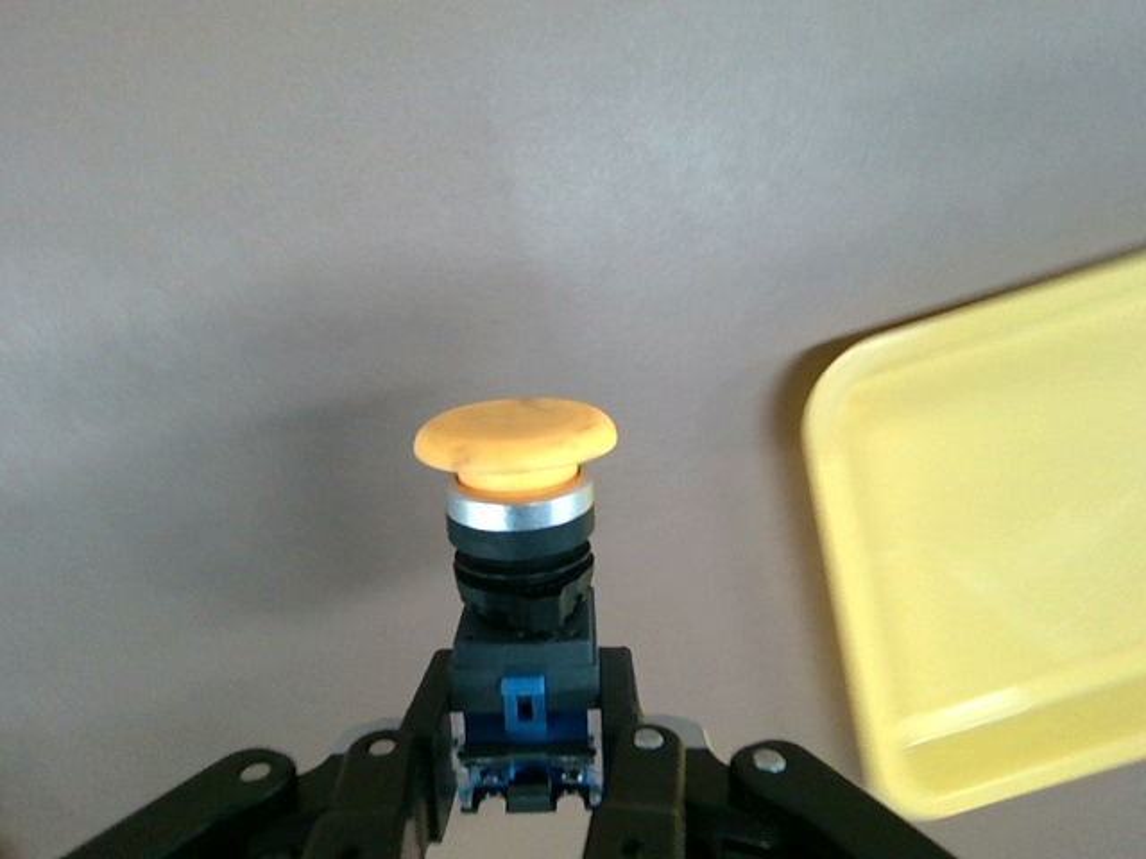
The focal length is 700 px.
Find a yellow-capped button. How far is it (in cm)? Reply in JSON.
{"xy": [504, 446], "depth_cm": 12.6}
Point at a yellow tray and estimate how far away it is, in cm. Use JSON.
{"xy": [976, 433], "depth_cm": 33.9}
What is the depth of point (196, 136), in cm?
27.6
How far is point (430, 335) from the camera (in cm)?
30.5
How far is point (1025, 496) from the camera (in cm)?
35.1
